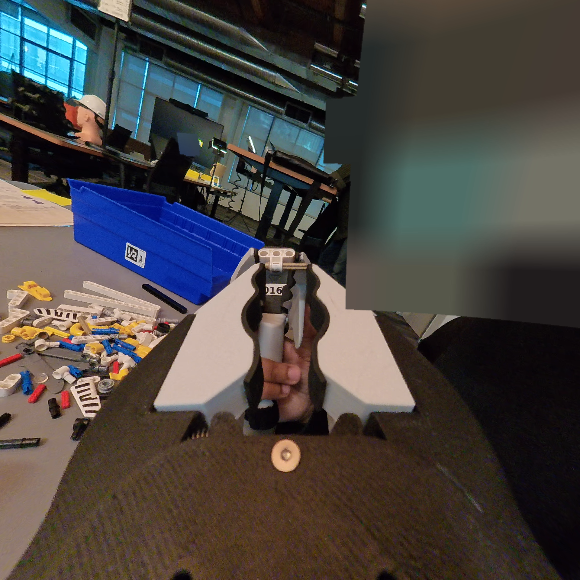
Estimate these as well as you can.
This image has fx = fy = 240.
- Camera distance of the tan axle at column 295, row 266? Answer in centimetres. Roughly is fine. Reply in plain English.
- The camera is 15 centimeters from the tan axle at column 295, row 266.
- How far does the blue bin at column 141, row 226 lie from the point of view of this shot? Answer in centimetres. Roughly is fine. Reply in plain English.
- It's 38 centimeters away.
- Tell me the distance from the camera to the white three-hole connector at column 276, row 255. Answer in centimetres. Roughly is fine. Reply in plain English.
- Close to 15 centimeters.
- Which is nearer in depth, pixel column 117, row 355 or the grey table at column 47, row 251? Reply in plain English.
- That would be pixel column 117, row 355.
